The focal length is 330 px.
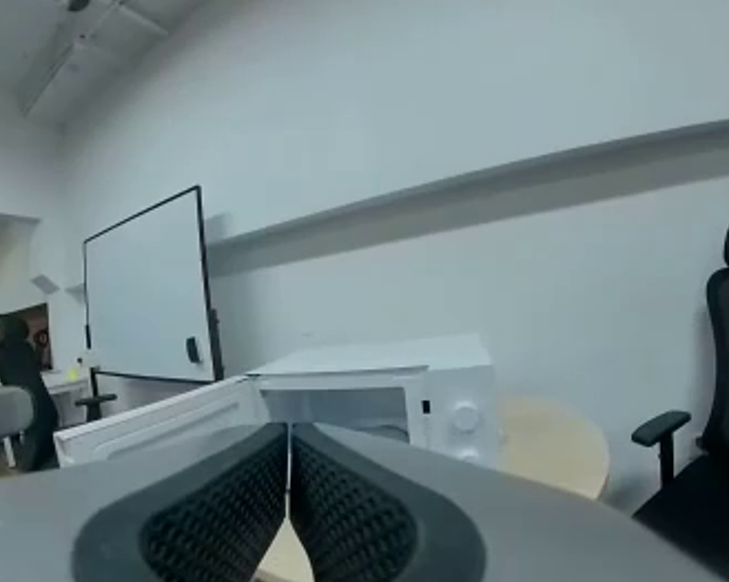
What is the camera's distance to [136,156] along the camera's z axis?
5.588 feet

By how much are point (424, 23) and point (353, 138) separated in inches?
21.52

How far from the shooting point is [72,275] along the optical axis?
2026mm

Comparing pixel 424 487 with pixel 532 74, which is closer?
pixel 424 487

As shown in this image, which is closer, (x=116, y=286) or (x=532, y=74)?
(x=532, y=74)

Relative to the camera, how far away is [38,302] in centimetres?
225.4

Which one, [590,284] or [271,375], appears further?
[590,284]

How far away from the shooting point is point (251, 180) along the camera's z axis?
1.378 meters

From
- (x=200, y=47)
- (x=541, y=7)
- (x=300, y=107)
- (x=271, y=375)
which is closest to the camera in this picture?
(x=271, y=375)

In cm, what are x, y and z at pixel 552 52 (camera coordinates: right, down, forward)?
(67.6, -79.0, 94.3)

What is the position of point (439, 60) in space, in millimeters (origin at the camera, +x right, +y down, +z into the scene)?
(304, -831, 1079)

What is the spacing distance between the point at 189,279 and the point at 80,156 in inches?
79.18

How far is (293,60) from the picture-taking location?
1289 millimetres

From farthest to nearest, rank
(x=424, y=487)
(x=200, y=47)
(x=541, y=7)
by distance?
(x=200, y=47)
(x=541, y=7)
(x=424, y=487)

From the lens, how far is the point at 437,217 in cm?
124.4

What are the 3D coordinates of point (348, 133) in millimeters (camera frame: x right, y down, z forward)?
(-46, -606, 1213)

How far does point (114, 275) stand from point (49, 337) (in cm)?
164.2

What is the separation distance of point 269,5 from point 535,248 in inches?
66.95

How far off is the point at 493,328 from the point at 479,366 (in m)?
0.784

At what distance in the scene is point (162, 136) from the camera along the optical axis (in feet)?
5.276

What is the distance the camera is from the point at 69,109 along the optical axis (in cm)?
199.7

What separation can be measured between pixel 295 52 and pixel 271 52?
0.154m

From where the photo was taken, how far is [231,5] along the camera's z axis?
1428mm
